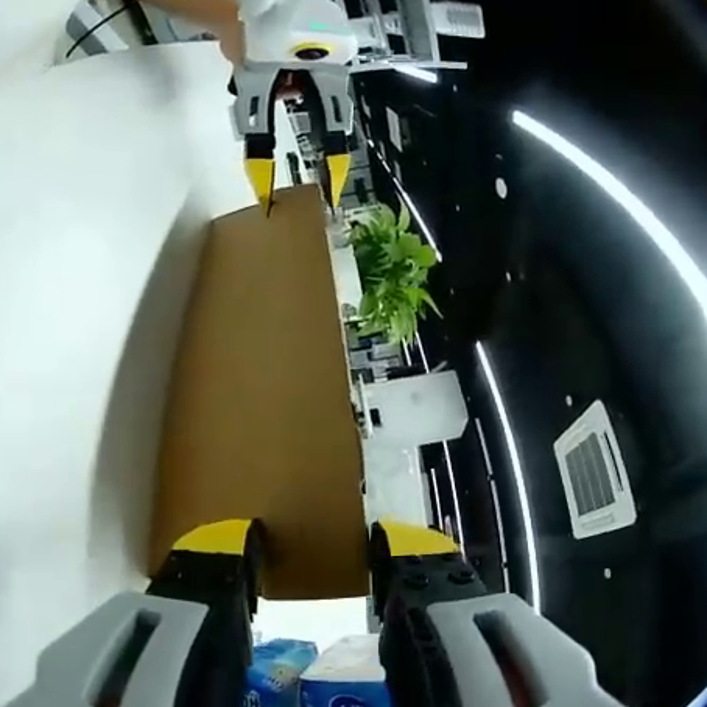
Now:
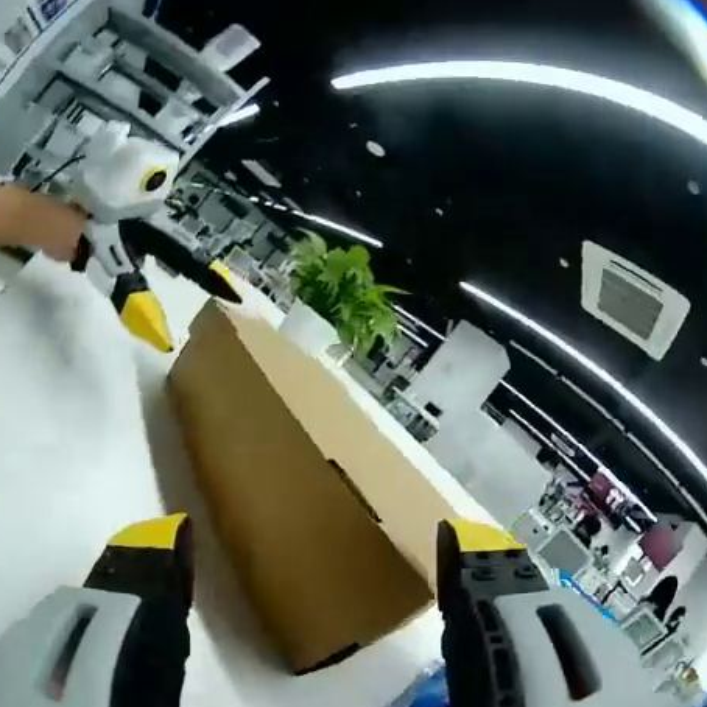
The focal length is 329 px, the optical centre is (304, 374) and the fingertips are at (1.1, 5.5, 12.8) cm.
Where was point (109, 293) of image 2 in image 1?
[242, 137]
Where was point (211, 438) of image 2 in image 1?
[217, 304]
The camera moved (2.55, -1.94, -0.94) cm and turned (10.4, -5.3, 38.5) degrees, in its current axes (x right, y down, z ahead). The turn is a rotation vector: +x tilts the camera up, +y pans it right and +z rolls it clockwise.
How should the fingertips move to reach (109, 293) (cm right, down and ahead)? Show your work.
Match in image 1: (242, 137)
Lens distortion: too large to triangulate
Depth ≈ 20.3 cm
Right of the camera ≈ -14.1 cm
Down from the camera ≈ -5.9 cm
From the fingertips = (right, down, depth) − fingertips = (-14.1, -5.9, 20.3) − (1.1, 5.5, 12.8) = (-15.2, -11.4, 7.5) cm
Between the fingers? no
